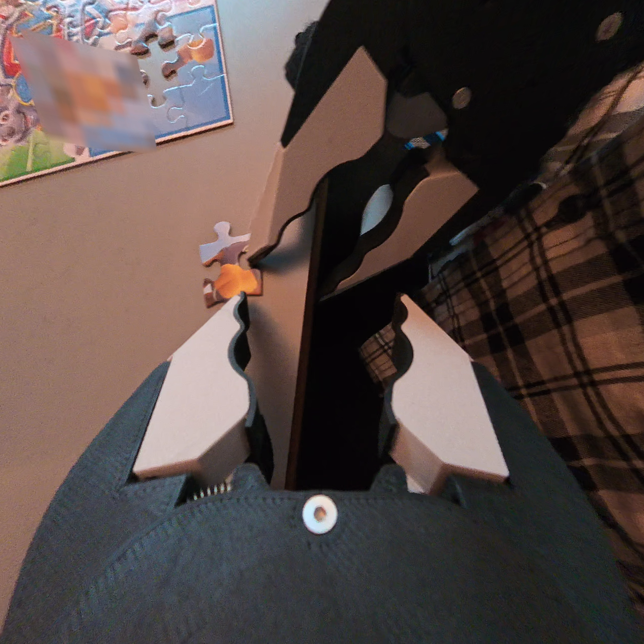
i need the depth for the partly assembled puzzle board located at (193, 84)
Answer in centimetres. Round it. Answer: 19 centimetres.
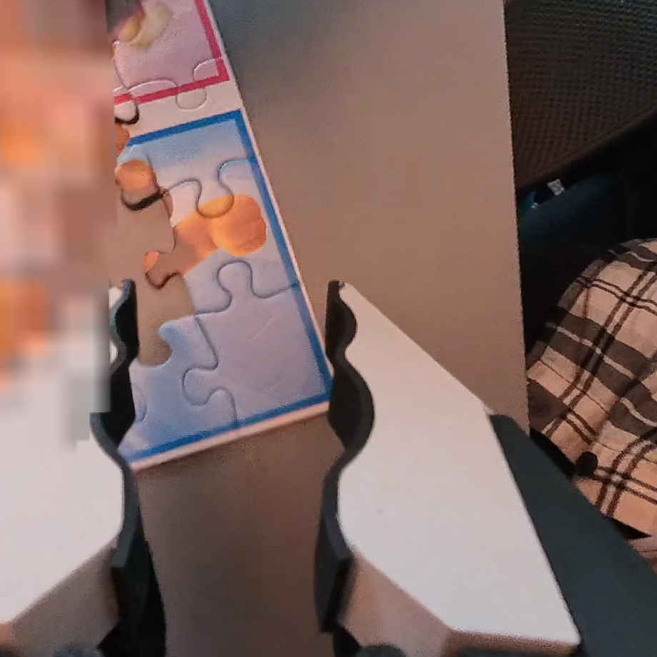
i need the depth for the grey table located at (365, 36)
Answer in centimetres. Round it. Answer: 19 centimetres.
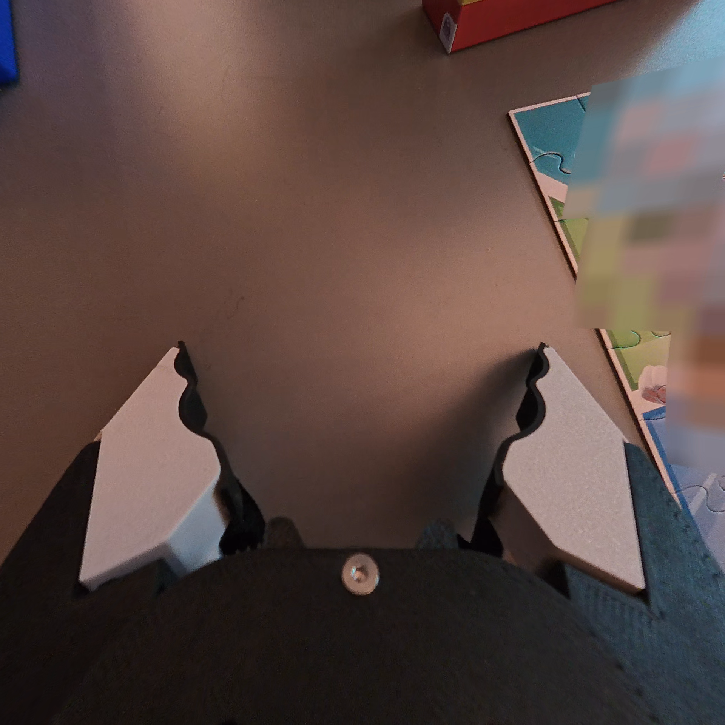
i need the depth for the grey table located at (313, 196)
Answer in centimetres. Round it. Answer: 15 centimetres.
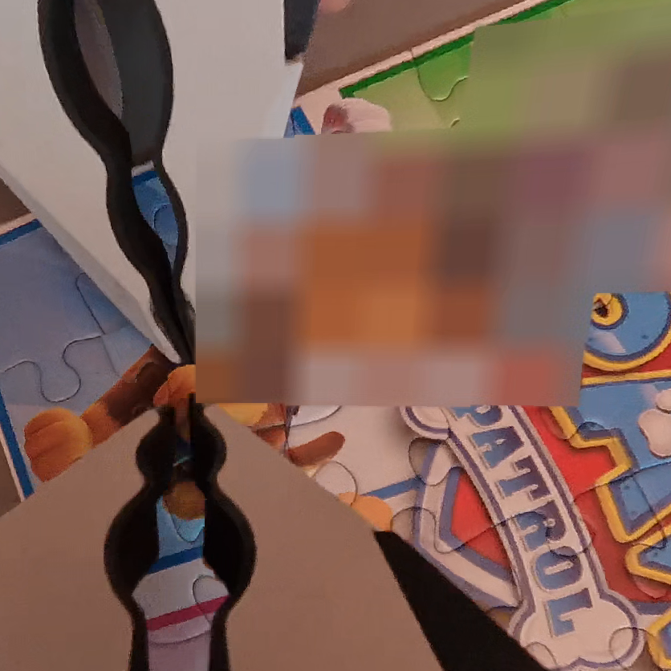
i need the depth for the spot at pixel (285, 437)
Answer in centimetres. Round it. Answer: 16 centimetres.
